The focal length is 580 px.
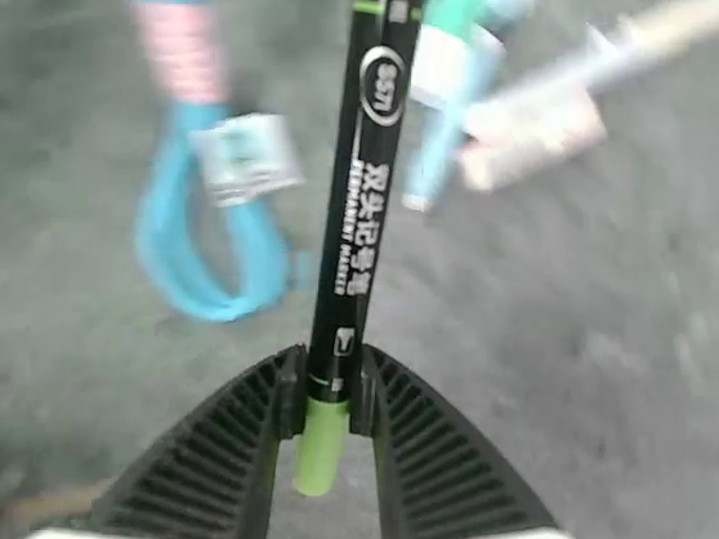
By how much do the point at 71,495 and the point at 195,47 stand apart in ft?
0.588

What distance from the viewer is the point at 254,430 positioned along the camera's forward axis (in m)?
0.105

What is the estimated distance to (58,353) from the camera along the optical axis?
224mm

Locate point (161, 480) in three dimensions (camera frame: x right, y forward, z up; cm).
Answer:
(-3.0, 8.9, -3.2)

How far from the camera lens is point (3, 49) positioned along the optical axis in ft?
0.691

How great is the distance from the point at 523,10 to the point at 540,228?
8.9 cm

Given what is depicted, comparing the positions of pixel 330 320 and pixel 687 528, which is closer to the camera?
pixel 330 320

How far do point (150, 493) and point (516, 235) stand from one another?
19.3cm

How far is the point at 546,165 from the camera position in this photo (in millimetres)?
245

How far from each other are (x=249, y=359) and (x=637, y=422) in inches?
6.94

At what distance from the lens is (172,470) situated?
0.299 ft

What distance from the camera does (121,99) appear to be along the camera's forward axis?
0.218 metres

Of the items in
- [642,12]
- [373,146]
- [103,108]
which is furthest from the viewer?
[642,12]

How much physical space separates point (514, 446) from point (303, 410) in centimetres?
16.1

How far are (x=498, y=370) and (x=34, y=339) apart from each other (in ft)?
0.608

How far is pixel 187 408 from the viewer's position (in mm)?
234

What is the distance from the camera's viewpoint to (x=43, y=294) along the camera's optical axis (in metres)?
0.221

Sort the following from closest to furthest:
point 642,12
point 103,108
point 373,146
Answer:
point 373,146 < point 103,108 < point 642,12

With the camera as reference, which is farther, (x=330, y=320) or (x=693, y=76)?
(x=693, y=76)

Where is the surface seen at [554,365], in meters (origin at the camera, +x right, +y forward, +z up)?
(0.086, 0.254, -0.042)

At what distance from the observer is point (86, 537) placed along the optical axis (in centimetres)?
7.4

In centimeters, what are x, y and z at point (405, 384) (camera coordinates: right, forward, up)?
(0.9, 12.0, -2.4)

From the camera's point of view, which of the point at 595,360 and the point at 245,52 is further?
the point at 595,360
